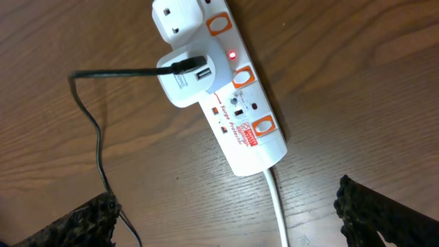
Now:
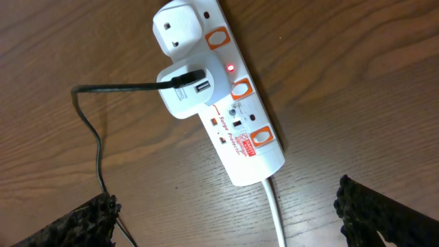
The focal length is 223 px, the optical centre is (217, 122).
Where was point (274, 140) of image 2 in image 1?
[276, 129]
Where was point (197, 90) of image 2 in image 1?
[198, 78]
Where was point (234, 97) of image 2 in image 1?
[235, 85]
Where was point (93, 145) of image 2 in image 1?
[93, 136]
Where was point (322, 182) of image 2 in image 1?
[324, 172]
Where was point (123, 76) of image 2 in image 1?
[122, 65]
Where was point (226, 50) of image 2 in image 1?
[228, 36]
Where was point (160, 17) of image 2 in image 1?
[159, 2]
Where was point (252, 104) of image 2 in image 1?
[254, 93]
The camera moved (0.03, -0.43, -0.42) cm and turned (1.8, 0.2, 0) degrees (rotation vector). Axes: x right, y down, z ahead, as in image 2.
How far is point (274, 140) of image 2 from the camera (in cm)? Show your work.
Match in image 1: (276, 129)
Lens distortion: small
Without the rotation = (276, 129) rotated by (-1.8, -0.2, 0) degrees = (275, 136)
Disparity in y = 136 − 140 = -4 px, too small to triangulate
Depth by eye ≈ 23.6 cm
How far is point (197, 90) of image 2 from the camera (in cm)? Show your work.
Match in image 1: (198, 78)
Lens distortion: small
Without the rotation = (198, 78) rotated by (-1.8, -0.2, 0) degrees = (197, 85)
Disparity in y = 85 − 90 = -5 px, too small to triangulate
Depth by eye ≈ 20.0 cm
